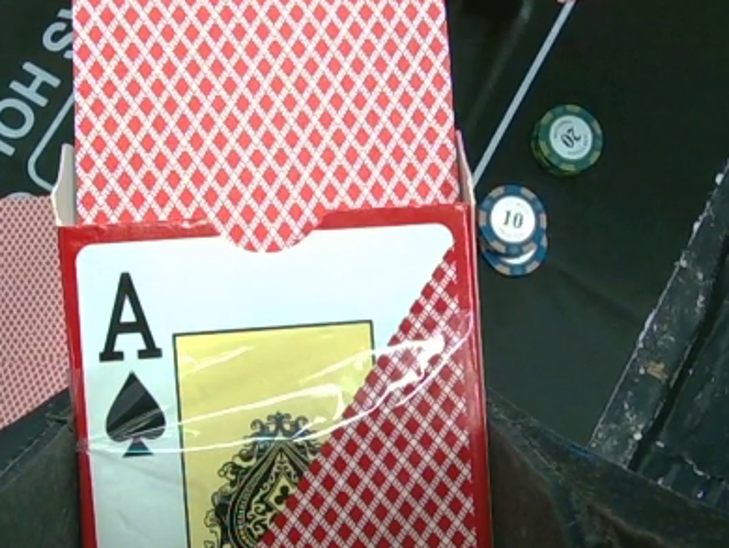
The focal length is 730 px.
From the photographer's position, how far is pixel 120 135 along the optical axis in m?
0.114

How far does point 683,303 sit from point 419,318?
386mm

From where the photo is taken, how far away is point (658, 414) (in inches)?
17.45

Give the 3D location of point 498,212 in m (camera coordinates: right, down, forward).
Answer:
(0.074, -0.034, 0.422)

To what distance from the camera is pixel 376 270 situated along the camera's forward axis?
115 mm

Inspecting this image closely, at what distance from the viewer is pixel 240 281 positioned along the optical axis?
11.2 centimetres

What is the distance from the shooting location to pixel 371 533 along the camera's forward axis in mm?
75

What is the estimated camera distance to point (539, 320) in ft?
1.418

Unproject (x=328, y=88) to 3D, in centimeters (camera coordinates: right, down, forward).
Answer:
(-0.6, -3.0, 12.2)

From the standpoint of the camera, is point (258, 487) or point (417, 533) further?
point (258, 487)

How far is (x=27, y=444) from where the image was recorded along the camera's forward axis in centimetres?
9.4

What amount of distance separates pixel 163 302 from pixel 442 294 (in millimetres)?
43

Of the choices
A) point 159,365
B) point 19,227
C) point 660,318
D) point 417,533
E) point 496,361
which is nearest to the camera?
point 417,533

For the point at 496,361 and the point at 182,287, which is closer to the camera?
the point at 182,287

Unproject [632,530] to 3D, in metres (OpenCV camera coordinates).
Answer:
(0.024, 0.023, 0.068)

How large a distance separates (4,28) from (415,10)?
348 mm

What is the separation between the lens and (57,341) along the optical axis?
370 mm

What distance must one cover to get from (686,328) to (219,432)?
40.7 centimetres

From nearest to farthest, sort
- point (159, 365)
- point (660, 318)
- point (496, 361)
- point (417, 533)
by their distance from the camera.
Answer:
point (417, 533) < point (159, 365) < point (496, 361) < point (660, 318)

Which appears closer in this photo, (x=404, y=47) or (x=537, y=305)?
(x=404, y=47)

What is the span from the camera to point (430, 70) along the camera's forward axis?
126 millimetres

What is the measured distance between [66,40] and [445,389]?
365 millimetres

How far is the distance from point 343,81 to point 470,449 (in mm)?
63
